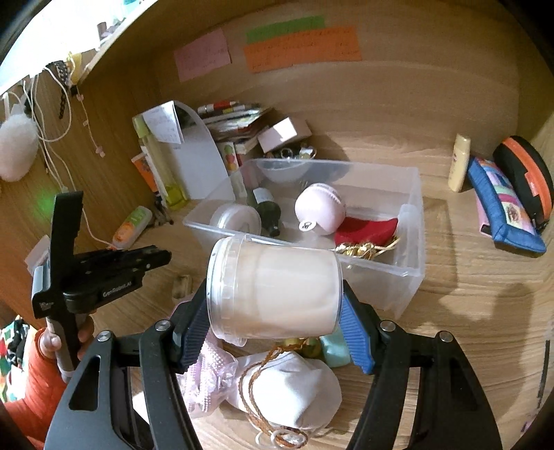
Q1. please estimate depth for the white drawstring pouch
A) 0.10 metres
B) 0.05 metres
A1. A) 0.10 metres

Q2. Can you estimate how wide the pink round gadget actually is?
A) 0.17 metres
B) 0.06 metres
C) 0.10 metres
A2. B) 0.06 metres

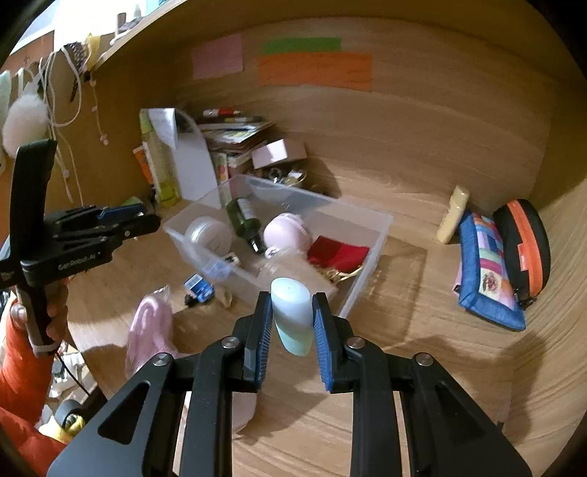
Q3. please estimate depth for the green bottle located at [245, 222]
A) 0.63 metres
B) 0.08 metres
C) 0.16 metres
D) 0.32 metres
A3. D) 0.32 metres

Q4. Can you estimate how wide the green bottle located at [245, 222] actually is?
A) 0.06 metres
B) 0.04 metres
C) 0.02 metres
A4. B) 0.04 metres

